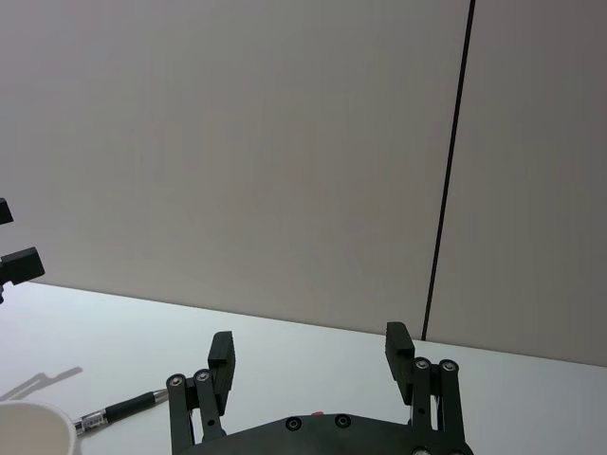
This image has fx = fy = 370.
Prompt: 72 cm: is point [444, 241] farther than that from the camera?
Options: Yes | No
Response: No

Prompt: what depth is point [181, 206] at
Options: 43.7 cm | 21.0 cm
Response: 43.7 cm

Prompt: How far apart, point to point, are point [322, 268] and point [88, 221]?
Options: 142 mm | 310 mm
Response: 310 mm

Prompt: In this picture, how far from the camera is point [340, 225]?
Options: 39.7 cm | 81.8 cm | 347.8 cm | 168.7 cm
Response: 39.7 cm

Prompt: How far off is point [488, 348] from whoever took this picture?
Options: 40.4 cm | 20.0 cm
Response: 40.4 cm

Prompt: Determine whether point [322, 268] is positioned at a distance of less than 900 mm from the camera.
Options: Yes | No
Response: Yes

